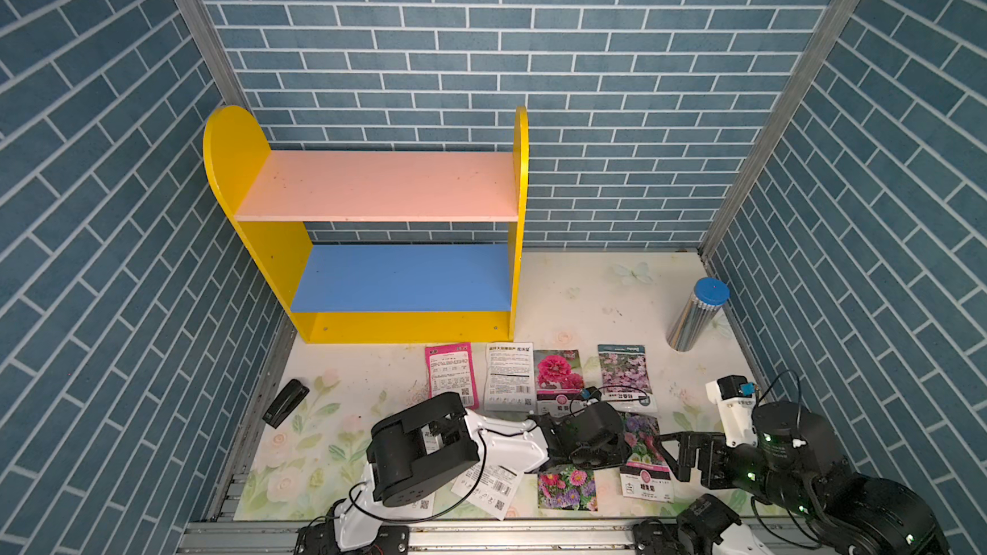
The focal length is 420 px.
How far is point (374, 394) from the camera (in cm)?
94.9
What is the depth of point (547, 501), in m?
0.804
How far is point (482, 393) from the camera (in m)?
0.945
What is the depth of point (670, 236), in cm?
125.2
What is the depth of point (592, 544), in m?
0.768
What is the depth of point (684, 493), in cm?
82.1
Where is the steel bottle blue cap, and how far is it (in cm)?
(700, 308), 90.1 cm
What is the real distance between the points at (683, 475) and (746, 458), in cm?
8.1
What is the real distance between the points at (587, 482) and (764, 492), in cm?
38.0
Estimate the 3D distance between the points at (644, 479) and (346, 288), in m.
0.741
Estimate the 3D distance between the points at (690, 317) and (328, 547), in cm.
82.6
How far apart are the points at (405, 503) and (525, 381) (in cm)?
50.4
